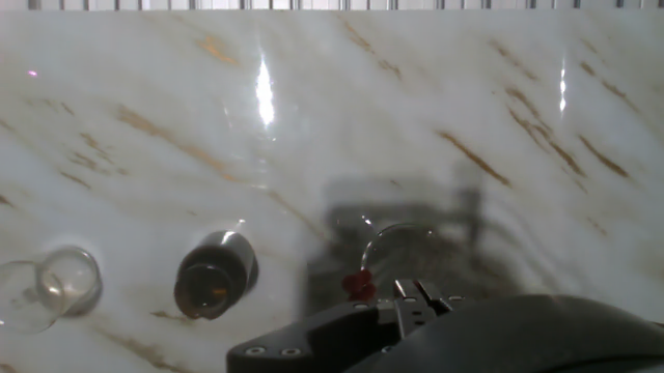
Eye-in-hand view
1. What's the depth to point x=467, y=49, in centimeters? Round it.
45 cm.
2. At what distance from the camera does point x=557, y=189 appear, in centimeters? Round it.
47 cm.
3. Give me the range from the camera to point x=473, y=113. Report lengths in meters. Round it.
0.46 m.
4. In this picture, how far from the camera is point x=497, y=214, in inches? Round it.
18 in.
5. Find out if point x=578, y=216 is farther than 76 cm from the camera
No.
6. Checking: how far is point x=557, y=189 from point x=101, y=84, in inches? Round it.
18 in.
